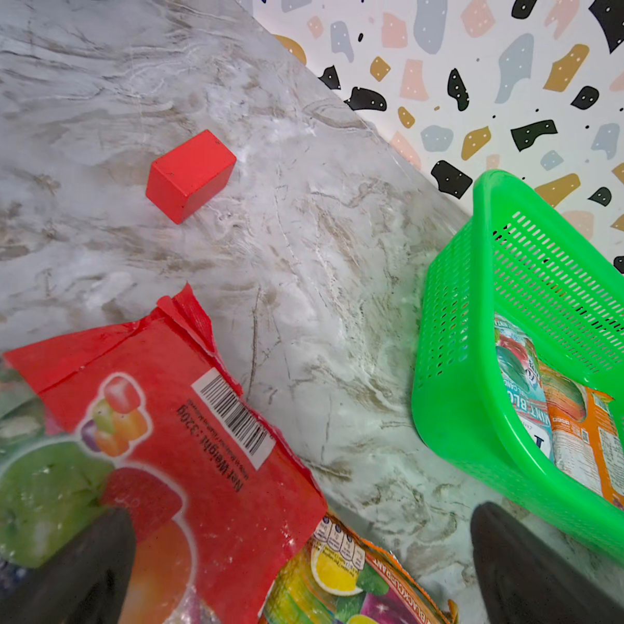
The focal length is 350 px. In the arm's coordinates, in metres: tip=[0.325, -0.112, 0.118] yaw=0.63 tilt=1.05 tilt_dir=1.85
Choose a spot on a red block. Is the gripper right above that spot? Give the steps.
Red block: pixel (191, 174)
Going straight down, the gripper lands at: (227, 523)
Error right in the image: about -0.036 m
Error up in the image: about 0.182 m
Image right, in the arm's axes = (cos(yaw), sin(yaw)) = (cos(0.63), sin(0.63)) = (0.808, 0.589)
Image up, in the arm's axes = (-sin(yaw), cos(yaw)) = (-0.589, 0.808)
Move = error right * image right + error up * image up = -0.036 * (0.808, 0.589) + 0.182 * (-0.589, 0.808) = (-0.136, 0.126) m
New position = tip + move = (0.325, -0.112) + (-0.136, 0.126) = (0.189, 0.014) m
Distance to move = sqrt((-0.136)^2 + 0.126^2) = 0.185 m
Lined up (within 0.02 m)? 0.185 >= 0.02, so no
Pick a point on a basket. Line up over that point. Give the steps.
Basket: pixel (517, 265)
Going straight down, the gripper lands at: (227, 523)
Error right in the image: about 0.281 m
Error up in the image: about 0.214 m
Image right, in the arm's axes = (cos(yaw), sin(yaw)) = (cos(0.63), sin(0.63)) = (0.808, 0.589)
Image up, in the arm's axes = (-sin(yaw), cos(yaw)) = (-0.589, 0.808)
Move = error right * image right + error up * image up = 0.281 * (0.808, 0.589) + 0.214 * (-0.589, 0.808) = (0.101, 0.338) m
New position = tip + move = (0.325, -0.112) + (0.101, 0.338) = (0.426, 0.226) m
Distance to move = sqrt(0.101^2 + 0.338^2) = 0.353 m
Lined up before the move (within 0.02 m)? 0.353 >= 0.02, so no
